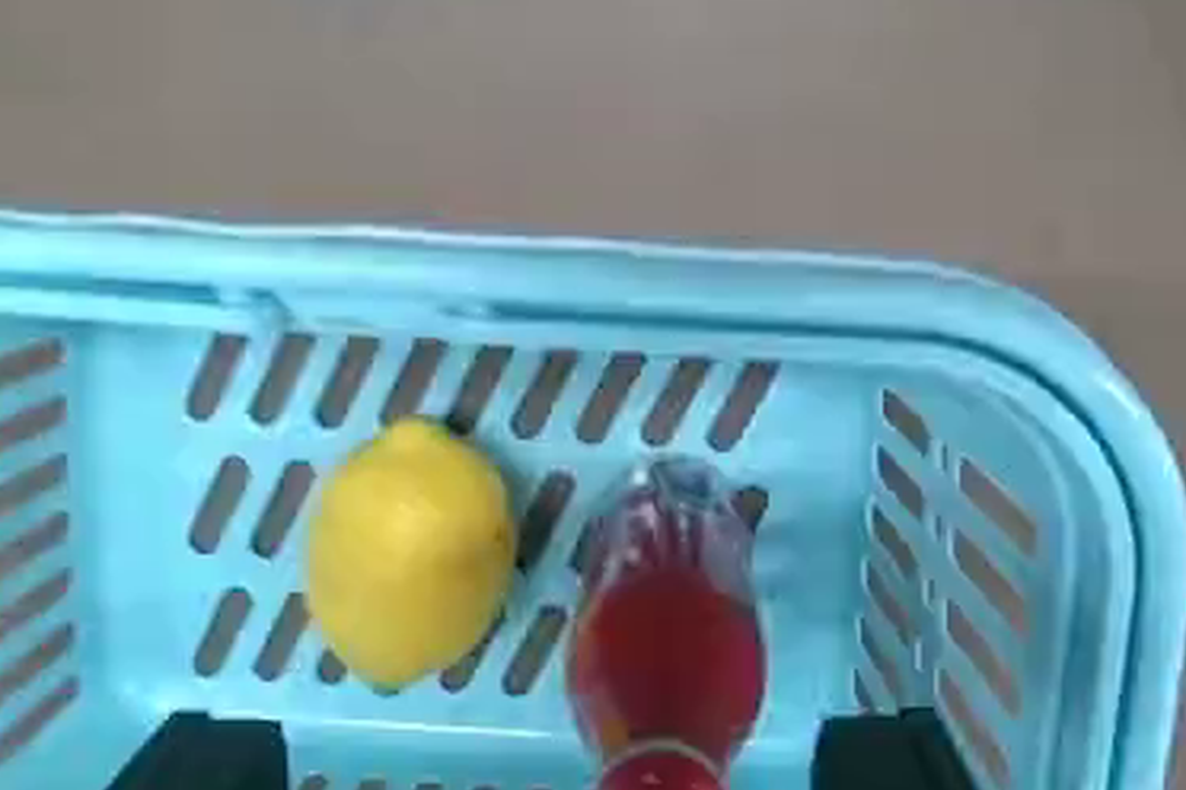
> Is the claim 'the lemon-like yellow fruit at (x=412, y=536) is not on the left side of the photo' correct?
No
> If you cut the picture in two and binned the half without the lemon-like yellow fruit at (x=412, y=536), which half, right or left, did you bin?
Right
